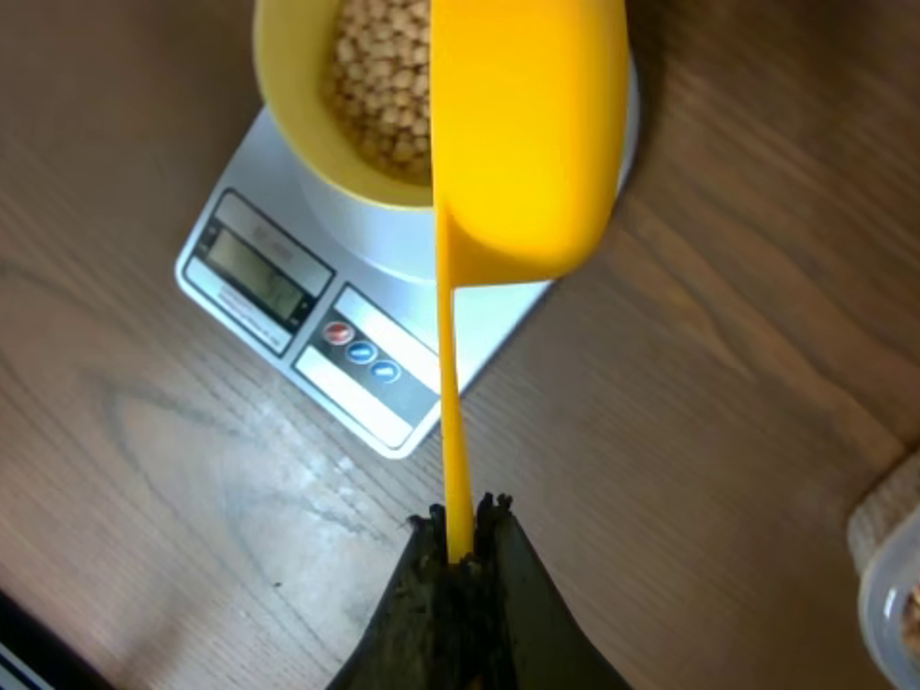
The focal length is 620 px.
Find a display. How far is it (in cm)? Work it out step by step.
Pixel: (234, 259)
Edge pixels: (216, 244), (294, 308)
Size in pixels = √((294 − 216)² + (308 − 244)²) = 101 px
Physical size ≈ 5.0 cm
Distance from the camera = focal length × physical size ÷ size in pixels = 620 × 5.0 ÷ 101 = 30.7 cm
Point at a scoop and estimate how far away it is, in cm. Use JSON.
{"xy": [524, 125], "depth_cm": 9.1}
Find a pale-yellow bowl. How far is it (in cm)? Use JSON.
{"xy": [315, 142], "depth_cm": 22.9}
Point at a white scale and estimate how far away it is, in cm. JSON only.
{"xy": [307, 265], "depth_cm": 29.2}
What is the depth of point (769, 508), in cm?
28.9
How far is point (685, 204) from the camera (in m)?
0.275
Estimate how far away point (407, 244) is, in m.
0.264
